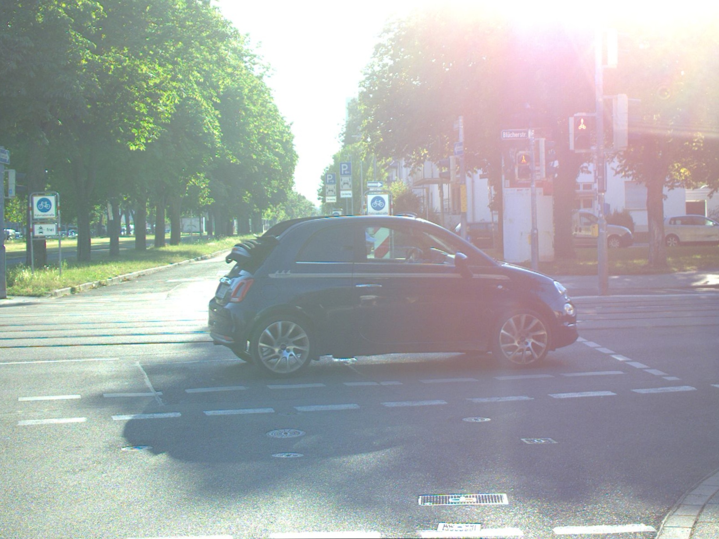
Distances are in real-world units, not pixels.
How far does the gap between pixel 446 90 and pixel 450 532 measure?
126 ft

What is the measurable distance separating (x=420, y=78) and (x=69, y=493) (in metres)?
36.8

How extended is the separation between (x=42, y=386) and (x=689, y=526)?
7.79m

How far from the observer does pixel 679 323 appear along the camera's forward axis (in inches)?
754

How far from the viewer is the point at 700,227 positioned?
212 ft

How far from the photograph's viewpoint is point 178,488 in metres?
8.95

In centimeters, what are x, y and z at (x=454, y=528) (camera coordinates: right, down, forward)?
(48, 130, 778)

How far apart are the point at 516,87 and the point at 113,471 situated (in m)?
29.0

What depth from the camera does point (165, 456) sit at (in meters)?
10.1

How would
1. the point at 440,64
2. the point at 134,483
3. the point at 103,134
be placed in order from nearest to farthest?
the point at 134,483 < the point at 440,64 < the point at 103,134

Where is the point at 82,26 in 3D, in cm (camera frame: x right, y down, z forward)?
(-694, -606, 3871)

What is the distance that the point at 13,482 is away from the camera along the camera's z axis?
9.26 m

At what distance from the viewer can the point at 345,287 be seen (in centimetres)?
1416

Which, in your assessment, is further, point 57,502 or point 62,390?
point 62,390

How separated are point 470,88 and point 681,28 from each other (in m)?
12.3

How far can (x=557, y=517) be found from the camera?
7927 millimetres

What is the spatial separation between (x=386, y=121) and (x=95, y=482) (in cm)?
4868

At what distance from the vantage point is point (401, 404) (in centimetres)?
1238

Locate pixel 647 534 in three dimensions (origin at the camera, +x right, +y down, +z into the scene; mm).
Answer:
(1403, 1286, 7499)

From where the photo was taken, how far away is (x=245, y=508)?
8.28 metres

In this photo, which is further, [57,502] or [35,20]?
[35,20]

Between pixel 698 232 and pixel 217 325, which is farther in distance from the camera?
pixel 698 232

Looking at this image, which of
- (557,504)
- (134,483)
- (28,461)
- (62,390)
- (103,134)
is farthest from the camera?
(103,134)
